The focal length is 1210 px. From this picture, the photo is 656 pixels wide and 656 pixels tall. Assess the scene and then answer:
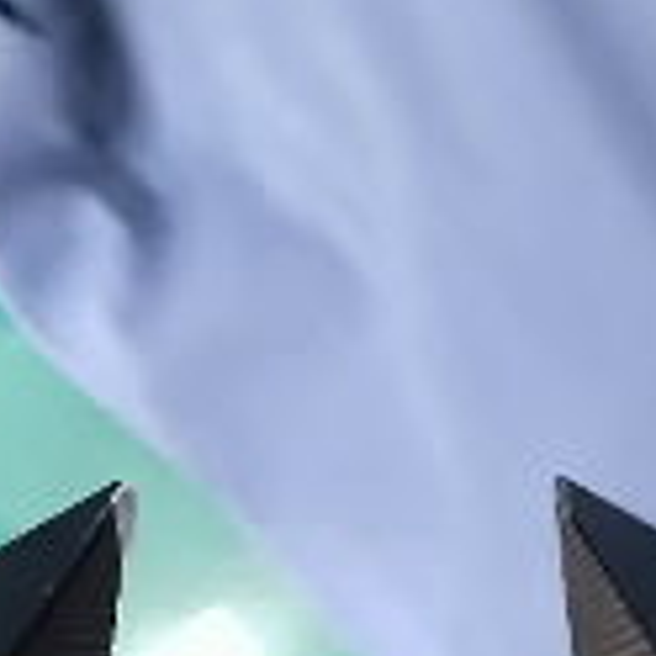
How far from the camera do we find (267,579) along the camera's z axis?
1.055 feet

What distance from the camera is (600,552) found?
0.465 feet

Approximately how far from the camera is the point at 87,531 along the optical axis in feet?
0.48

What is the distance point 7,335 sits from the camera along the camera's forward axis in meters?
0.37

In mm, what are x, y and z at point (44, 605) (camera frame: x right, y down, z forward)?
(-31, 30, 131)

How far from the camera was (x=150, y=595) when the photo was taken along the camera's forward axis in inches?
13.72

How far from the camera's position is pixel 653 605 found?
0.418 feet

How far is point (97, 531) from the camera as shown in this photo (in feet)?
0.49

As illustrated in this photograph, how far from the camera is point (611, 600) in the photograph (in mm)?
140

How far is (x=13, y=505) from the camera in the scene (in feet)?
1.25
